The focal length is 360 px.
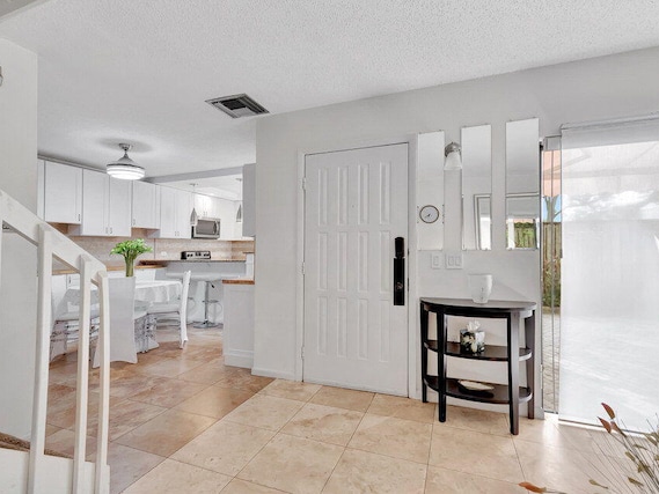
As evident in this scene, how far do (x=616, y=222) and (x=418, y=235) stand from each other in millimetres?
1224

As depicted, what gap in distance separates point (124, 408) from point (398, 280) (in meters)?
2.20

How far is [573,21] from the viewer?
196 centimetres

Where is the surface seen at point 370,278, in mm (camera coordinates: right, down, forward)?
(323, 252, 2886)

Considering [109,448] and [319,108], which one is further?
[319,108]

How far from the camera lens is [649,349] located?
223 centimetres

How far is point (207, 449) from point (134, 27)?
243cm

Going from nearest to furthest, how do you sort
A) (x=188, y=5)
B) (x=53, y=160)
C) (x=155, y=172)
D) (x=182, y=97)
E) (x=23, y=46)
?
(x=188, y=5), (x=23, y=46), (x=182, y=97), (x=53, y=160), (x=155, y=172)

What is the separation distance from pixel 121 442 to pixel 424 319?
208cm

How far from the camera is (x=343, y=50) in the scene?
2.23m

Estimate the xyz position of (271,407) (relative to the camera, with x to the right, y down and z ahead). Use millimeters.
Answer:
(-422, 1166, 2582)

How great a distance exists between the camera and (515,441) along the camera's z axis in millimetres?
2152

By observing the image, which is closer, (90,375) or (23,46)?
(23,46)

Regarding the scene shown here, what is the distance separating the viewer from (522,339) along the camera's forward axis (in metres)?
2.58

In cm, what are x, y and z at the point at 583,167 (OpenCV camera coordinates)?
(166, -52, 238)

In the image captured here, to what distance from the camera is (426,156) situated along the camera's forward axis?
8.97ft

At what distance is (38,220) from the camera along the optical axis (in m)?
1.19

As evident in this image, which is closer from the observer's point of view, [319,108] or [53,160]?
[319,108]

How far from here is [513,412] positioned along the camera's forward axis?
86.8 inches

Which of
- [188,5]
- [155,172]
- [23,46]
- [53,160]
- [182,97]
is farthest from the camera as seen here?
[155,172]

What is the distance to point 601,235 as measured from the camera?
7.65ft

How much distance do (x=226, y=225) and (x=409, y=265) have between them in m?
5.68

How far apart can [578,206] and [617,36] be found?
3.27 feet
